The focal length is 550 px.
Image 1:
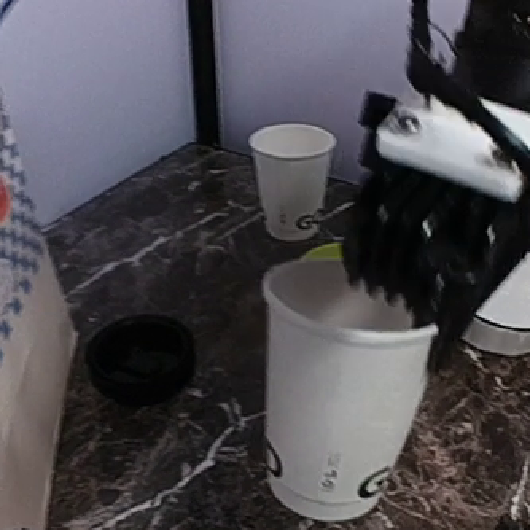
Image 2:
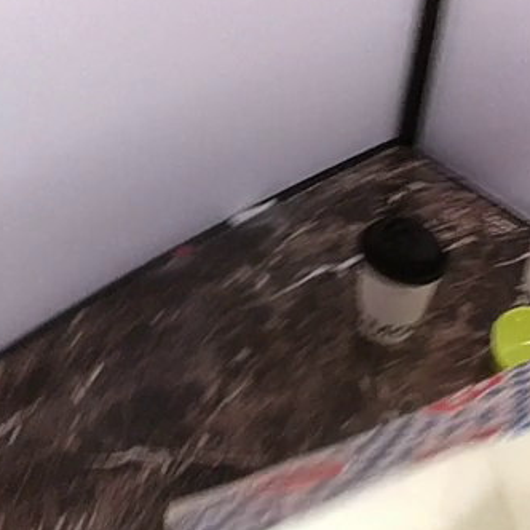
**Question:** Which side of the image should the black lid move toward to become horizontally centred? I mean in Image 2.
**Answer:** left

